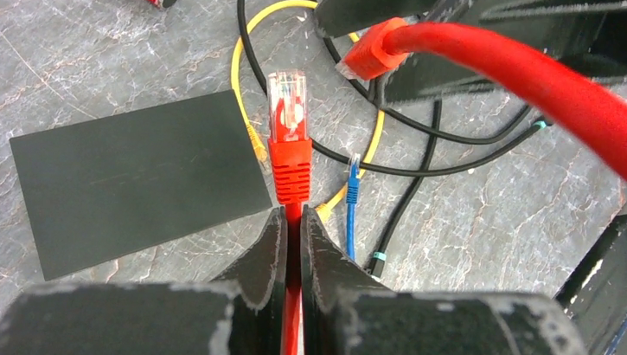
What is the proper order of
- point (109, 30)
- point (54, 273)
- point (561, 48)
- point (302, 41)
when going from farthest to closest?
point (302, 41) → point (109, 30) → point (54, 273) → point (561, 48)

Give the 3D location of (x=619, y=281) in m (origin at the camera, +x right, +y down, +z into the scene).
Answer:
(0.325, 0.111, 0.408)

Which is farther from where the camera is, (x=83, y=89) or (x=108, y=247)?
(x=83, y=89)

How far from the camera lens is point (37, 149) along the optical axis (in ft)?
0.81

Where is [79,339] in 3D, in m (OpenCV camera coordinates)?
(-0.020, 0.014, 0.031)

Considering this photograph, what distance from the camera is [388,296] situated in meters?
0.03

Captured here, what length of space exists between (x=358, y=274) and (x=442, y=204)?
0.991 ft

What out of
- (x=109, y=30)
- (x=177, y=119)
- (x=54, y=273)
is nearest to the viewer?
(x=54, y=273)

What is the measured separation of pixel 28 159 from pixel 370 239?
26.6 centimetres

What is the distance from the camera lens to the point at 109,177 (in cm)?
25.6

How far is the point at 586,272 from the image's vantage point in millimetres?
402

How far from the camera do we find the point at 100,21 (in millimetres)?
300

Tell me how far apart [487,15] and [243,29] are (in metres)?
0.26

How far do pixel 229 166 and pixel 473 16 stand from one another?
214mm

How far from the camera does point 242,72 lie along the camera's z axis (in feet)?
1.08

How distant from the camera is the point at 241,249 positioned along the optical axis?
0.30 m

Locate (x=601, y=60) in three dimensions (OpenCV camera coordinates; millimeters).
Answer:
(92, -38, 121)

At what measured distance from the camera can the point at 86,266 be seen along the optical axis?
243mm

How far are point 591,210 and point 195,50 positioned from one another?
1.461 ft

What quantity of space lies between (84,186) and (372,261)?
0.23 meters

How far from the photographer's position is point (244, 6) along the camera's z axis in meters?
0.33

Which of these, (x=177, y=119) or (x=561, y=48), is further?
(x=177, y=119)

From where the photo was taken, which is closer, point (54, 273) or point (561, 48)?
point (561, 48)
